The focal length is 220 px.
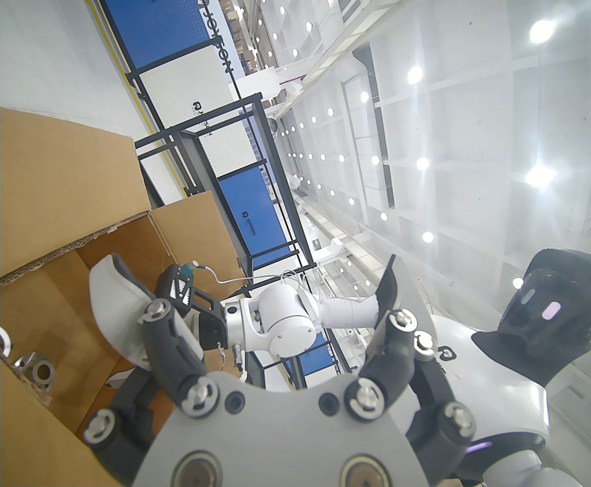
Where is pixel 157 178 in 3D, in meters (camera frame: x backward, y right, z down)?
(-2.201, -1.269, -0.697)

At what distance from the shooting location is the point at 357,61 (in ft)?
15.806

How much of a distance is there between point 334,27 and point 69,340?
6524mm

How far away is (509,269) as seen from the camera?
12.616 feet

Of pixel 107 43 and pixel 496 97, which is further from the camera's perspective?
pixel 496 97

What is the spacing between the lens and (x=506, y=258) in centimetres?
382.3

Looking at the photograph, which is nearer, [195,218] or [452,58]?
[195,218]

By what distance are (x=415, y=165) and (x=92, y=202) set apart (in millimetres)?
5779

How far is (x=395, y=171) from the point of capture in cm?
530.3

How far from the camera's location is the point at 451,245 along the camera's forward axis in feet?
15.497

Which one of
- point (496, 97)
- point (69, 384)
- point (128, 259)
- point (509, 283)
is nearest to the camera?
point (69, 384)

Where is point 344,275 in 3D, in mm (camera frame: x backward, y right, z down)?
(-7066, 1975, 885)

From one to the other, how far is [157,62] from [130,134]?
1030mm

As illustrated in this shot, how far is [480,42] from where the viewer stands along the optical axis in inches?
112.57

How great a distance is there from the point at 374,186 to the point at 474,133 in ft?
8.743

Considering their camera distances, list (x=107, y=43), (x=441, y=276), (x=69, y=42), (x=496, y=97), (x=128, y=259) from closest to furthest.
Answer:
(x=128, y=259) < (x=69, y=42) < (x=107, y=43) < (x=496, y=97) < (x=441, y=276)

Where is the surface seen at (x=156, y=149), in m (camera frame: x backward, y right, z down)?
(-1.167, -0.682, -0.529)

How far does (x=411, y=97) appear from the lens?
4201mm

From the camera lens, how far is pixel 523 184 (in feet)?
10.656

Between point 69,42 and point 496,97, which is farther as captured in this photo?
point 496,97

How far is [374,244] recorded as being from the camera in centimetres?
661.6

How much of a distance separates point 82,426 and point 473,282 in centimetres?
617.6

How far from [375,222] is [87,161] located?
705.6 cm
